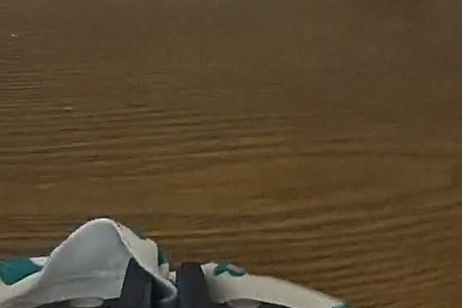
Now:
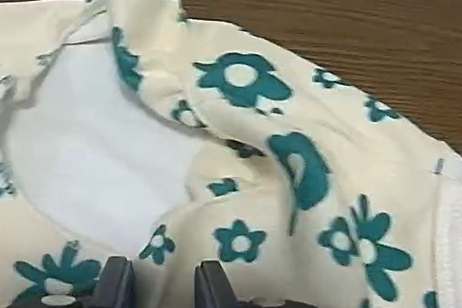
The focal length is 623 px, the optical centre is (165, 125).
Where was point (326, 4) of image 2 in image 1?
[314, 134]
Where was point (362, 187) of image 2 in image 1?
out of view
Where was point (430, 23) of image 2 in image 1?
[446, 134]
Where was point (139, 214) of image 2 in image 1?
out of view
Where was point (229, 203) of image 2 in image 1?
out of view
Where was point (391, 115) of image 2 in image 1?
out of view
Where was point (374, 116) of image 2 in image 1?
out of view
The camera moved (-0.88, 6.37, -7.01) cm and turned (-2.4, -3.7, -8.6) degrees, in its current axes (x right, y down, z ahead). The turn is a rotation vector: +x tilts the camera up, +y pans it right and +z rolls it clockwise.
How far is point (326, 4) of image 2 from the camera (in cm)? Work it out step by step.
In image 1: (314, 134)
Lens distortion: too large to triangulate
Estimated depth ≈ 30.0 cm
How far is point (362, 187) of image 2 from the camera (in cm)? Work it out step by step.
In image 1: out of view, so can't triangulate
Estimated depth ≈ 18.5 cm
